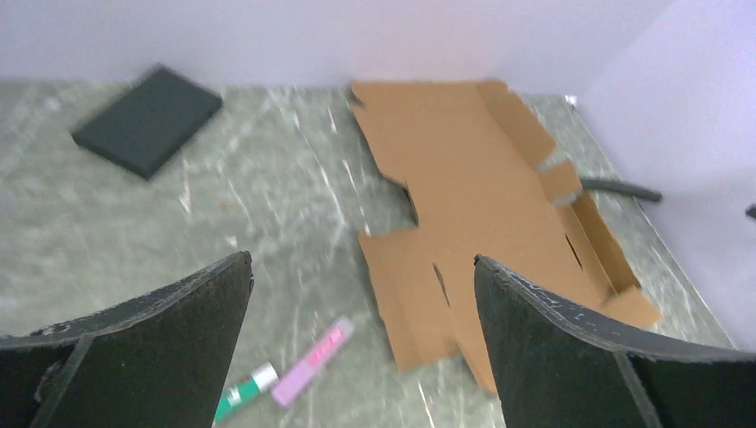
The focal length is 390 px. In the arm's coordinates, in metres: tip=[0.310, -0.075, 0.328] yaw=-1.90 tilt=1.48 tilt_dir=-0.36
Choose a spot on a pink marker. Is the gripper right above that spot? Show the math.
Pink marker: pixel (300, 374)
Where the gripper would land: (274, 389)
Error right in the image: about 0.025 m
Error up in the image: about 0.017 m
Image right, in the arm's axes = (cos(yaw), sin(yaw)) = (cos(-1.90), sin(-1.90)) = (-0.323, -0.946)
Image up, in the arm's axes = (-sin(yaw), cos(yaw)) = (0.946, -0.323)
Move = error right * image right + error up * image up = 0.025 * (-0.323, -0.946) + 0.017 * (0.946, -0.323) = (0.008, -0.029) m
Goal = tip + move = (0.310, -0.075) + (0.008, -0.029) = (0.318, -0.104) m
Distance to move = sqrt(0.008^2 + (-0.029)^2) = 0.030 m
Lined up (within 0.02 m)? 0.030 >= 0.02, so no
